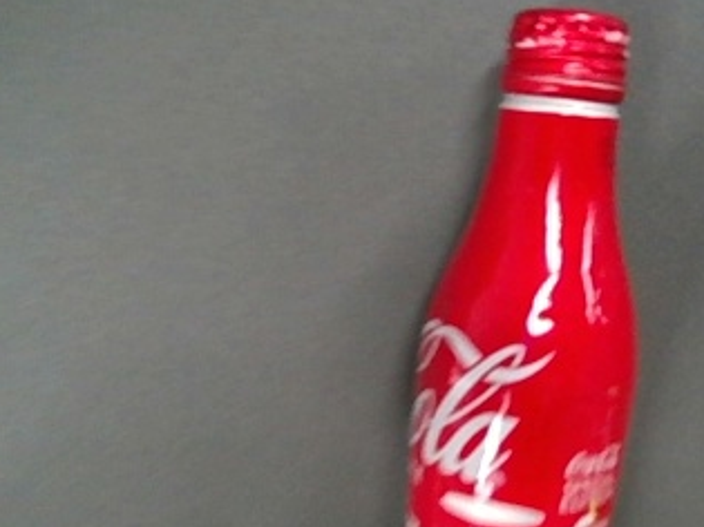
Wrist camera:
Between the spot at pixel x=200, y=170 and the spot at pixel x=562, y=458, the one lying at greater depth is the spot at pixel x=200, y=170.
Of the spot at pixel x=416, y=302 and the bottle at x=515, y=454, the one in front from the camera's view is the bottle at x=515, y=454.
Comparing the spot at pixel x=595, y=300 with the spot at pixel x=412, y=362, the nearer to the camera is the spot at pixel x=595, y=300.
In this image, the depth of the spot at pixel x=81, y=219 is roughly 223mm.
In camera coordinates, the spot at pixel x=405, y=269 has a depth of 223mm.
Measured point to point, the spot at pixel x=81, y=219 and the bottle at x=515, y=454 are 124mm apart.
